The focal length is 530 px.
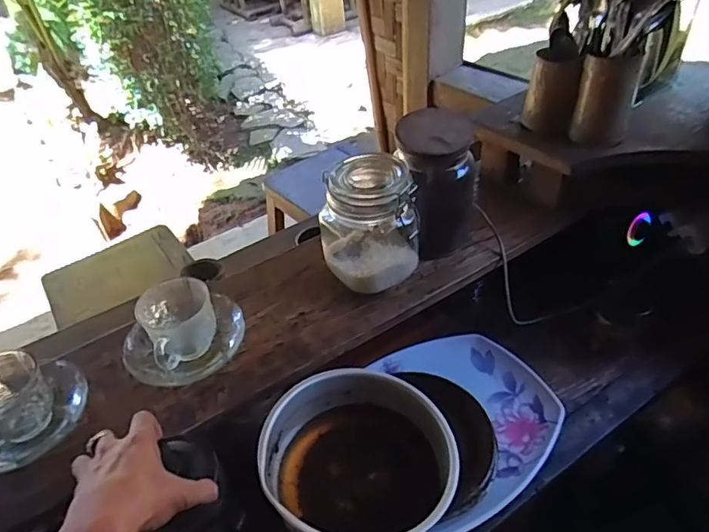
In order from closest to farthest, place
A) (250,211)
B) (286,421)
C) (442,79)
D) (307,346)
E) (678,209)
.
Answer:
(286,421)
(307,346)
(678,209)
(442,79)
(250,211)

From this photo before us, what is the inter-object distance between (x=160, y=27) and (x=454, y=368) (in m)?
2.472

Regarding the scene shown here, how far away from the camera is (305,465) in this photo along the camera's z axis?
569 mm

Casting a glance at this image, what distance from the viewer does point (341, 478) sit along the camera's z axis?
56.7cm

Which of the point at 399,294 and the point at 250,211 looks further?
the point at 250,211

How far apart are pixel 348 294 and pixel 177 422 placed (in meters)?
0.254

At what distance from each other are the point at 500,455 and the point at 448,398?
0.295ft

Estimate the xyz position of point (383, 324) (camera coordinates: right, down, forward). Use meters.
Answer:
(0.036, 0.072, 0.648)

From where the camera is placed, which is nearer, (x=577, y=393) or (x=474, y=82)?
(x=577, y=393)

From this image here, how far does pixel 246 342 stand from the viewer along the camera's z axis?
630 mm

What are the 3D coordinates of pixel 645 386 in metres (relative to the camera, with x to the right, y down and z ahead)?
(0.381, 0.158, 0.702)

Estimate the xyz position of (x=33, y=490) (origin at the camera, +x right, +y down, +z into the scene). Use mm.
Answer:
(-313, 219, 500)

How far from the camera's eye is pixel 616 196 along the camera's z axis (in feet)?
2.953

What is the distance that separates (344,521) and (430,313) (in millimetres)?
348

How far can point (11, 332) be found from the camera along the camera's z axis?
2.060 m

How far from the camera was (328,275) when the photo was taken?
70.2 centimetres

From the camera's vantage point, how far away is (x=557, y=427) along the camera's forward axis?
25.93 inches

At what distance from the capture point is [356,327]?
0.641 metres

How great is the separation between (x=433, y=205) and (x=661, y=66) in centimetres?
37.5

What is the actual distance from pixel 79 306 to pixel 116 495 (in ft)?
2.752

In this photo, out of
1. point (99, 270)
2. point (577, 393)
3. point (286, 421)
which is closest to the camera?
point (286, 421)

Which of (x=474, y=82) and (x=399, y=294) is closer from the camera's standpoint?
(x=399, y=294)

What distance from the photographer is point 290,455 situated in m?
0.572
